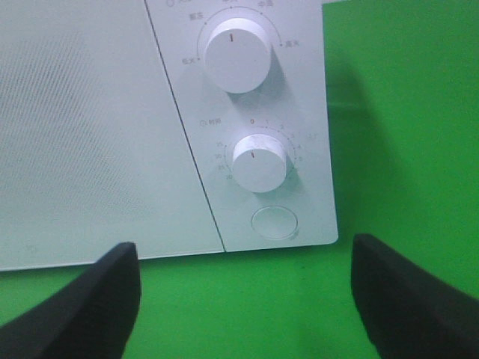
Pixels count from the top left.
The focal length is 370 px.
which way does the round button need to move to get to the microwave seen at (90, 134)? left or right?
left
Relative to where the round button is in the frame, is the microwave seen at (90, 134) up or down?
up
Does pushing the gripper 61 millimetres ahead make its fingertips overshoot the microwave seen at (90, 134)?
no
